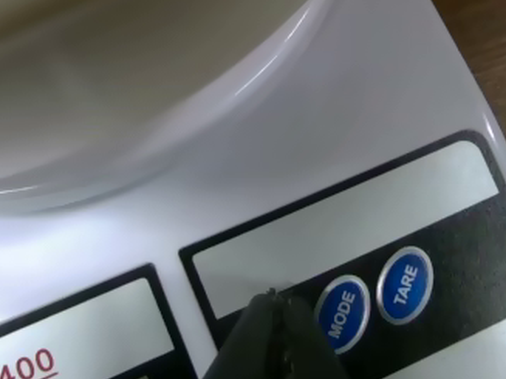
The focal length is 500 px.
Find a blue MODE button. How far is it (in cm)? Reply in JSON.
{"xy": [342, 313], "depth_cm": 9.9}
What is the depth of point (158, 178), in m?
0.102
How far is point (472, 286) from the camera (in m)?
0.102
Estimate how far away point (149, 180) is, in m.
0.102
